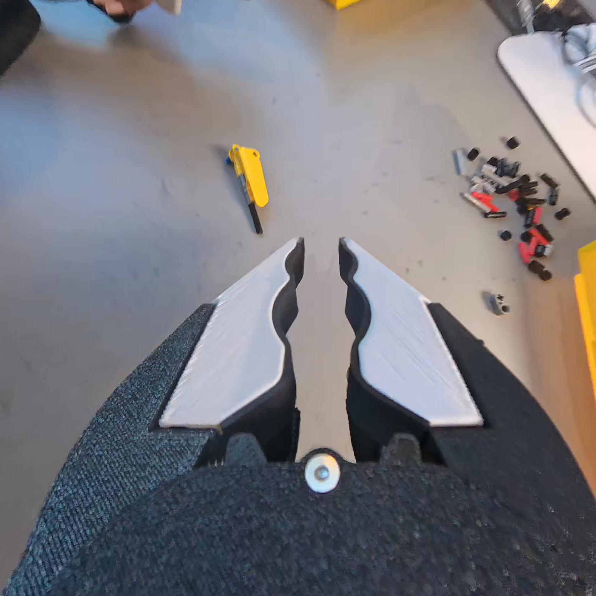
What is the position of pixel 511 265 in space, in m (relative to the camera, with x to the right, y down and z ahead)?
(0.162, -0.026, 0.218)

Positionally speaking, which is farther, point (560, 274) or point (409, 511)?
point (560, 274)

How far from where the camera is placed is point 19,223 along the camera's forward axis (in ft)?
0.746

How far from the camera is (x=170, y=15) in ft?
0.922

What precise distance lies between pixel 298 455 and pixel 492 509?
0.510ft

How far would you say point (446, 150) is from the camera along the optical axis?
0.800 ft

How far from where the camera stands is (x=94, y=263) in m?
0.220

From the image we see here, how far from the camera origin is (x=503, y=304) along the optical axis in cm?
20.2

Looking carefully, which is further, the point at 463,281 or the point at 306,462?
the point at 463,281

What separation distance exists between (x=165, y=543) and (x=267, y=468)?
1.6 cm

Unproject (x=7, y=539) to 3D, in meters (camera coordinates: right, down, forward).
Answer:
(-0.142, 0.118, 0.182)

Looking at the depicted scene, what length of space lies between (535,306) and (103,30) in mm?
427

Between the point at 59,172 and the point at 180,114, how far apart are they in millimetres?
98

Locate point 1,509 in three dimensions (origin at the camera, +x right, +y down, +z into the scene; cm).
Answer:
(-14.9, 10.6, 18.6)

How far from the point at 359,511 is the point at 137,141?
0.928 ft

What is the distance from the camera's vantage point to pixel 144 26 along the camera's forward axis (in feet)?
0.907

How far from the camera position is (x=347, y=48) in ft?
0.896

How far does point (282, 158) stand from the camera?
24.2 centimetres

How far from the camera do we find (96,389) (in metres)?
0.200

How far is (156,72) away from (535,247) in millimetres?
343

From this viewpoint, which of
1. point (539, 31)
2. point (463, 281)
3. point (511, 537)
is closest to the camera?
point (511, 537)

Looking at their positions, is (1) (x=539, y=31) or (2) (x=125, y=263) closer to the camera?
(2) (x=125, y=263)

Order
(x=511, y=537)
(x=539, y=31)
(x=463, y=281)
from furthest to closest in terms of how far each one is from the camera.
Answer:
(x=539, y=31)
(x=463, y=281)
(x=511, y=537)
